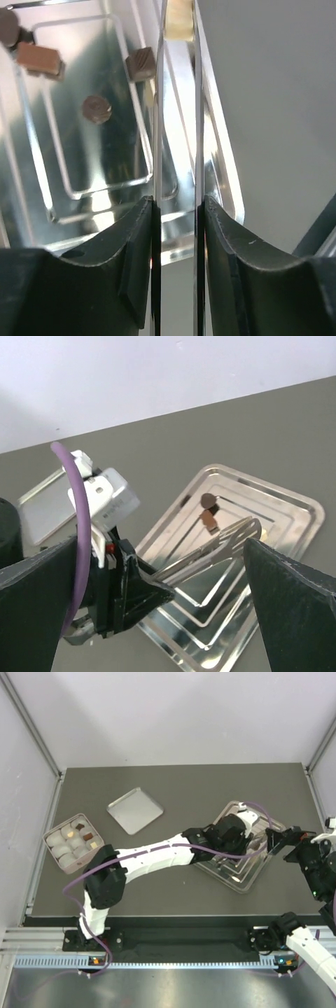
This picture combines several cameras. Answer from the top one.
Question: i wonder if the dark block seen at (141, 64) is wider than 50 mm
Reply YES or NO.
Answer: NO

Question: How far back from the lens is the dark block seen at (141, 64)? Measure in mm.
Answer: It's about 281 mm away.

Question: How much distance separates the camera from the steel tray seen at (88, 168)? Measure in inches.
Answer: It's 10.8 in away.

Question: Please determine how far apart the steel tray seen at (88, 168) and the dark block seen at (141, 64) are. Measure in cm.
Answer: That's roughly 11.9 cm.

